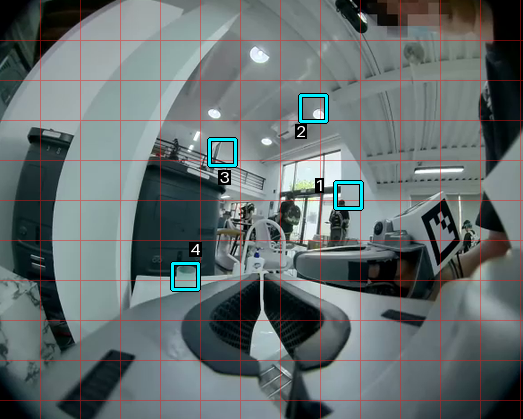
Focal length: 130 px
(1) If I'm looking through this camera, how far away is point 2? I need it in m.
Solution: 4.16
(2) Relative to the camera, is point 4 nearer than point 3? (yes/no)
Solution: Yes
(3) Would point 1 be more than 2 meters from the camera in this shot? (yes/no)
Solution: Yes
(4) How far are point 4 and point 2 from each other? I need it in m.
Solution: 5.92
